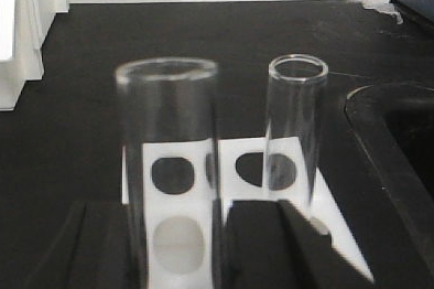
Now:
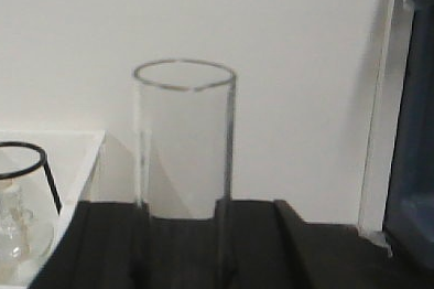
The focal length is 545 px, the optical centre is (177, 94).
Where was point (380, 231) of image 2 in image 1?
[388, 2]
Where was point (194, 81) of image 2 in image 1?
moved
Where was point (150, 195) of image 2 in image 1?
moved
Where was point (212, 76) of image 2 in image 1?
moved
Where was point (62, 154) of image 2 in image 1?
out of view
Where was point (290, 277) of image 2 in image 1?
on the gripper
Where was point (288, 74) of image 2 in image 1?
out of view
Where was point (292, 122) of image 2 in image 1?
out of view
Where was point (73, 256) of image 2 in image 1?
on the gripper
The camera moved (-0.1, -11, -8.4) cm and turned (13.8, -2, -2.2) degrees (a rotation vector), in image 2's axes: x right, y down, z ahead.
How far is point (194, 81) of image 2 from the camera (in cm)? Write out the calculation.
In image 1: it moved, so can't triangulate
Estimated depth ~ 11.6 cm
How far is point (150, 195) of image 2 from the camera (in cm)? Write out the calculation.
In image 1: it moved, so can't triangulate
Estimated depth ~ 11.1 cm
